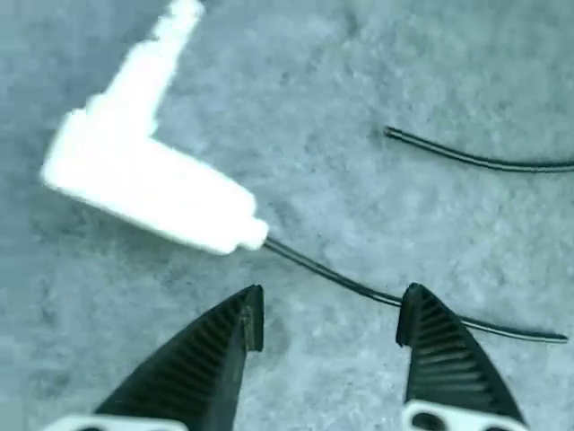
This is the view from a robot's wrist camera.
**Compute the depth of the white connector block at pixel x=149, y=193 in camera coordinates. (in mm) No need to be exact. Leave out the unit.**
100

**Find the depth of the spot at pixel x=21, y=381. (in mm) No need to be exact. Leave out the unit.**
132

**Tell me the distance from the viewpoint to the spot at pixel x=487, y=342. (in mm) No need to be exact. Leave out the unit.**
165

**Estimate the distance from the camera to the spot at pixel x=118, y=236. (in mm) No need to be exact. Leave out the unit.**
130

